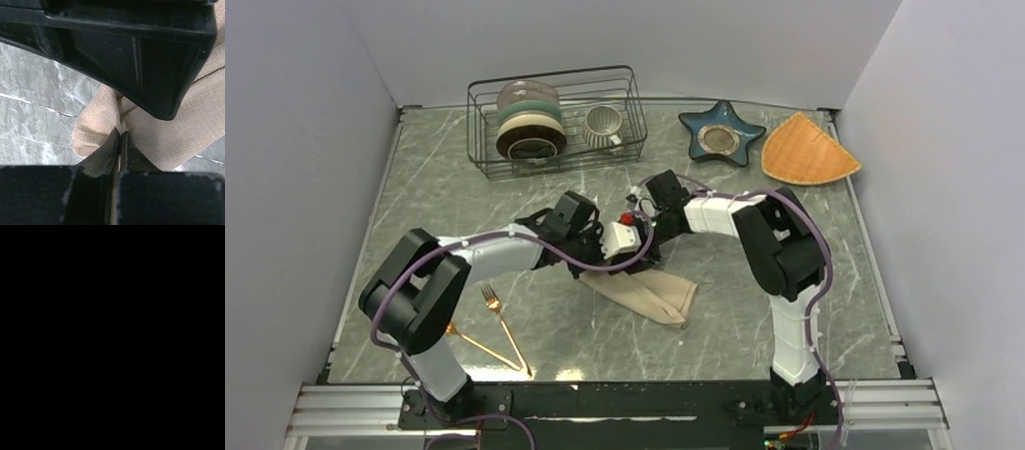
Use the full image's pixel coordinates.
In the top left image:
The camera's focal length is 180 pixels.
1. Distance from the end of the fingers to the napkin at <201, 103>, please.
around 6.5 cm
